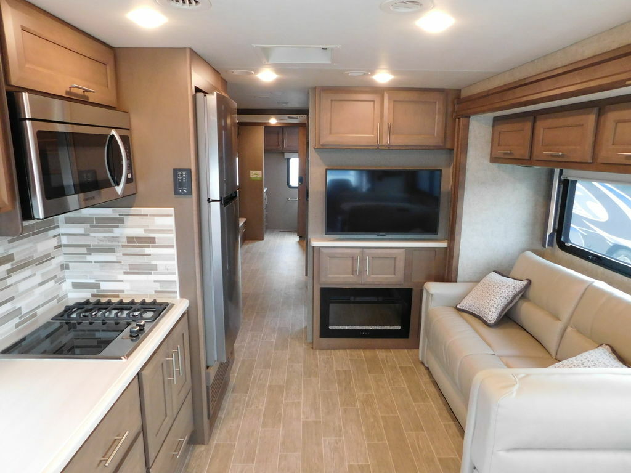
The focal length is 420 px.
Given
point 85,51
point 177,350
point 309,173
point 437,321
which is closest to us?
point 85,51

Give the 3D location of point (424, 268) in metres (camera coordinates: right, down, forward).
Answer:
(0.94, 0.27, 3.56)

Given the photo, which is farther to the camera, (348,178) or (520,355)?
(348,178)

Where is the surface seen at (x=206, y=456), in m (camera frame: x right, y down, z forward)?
(-0.63, 1.27, 2.40)

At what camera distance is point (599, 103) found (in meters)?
2.04

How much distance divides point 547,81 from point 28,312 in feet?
9.04

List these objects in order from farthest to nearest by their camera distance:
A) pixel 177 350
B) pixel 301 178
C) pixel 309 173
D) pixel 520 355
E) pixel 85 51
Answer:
pixel 301 178
pixel 309 173
pixel 520 355
pixel 177 350
pixel 85 51

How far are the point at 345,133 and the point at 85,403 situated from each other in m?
2.61

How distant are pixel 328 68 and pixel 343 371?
2273 millimetres

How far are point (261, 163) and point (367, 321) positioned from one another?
4682mm

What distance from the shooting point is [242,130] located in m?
7.50

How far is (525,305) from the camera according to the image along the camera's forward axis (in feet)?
9.63

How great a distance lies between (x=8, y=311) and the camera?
1797 millimetres

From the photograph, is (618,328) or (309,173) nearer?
(618,328)

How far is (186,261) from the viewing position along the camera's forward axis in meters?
2.30

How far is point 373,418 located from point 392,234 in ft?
4.99

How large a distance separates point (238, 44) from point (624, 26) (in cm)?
166

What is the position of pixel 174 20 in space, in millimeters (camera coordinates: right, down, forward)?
(-565, -865, 1659)

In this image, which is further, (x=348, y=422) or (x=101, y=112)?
(x=348, y=422)

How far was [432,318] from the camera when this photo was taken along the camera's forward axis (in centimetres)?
319

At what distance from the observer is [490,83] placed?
285cm

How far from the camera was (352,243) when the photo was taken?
3490mm

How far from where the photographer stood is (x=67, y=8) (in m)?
1.52
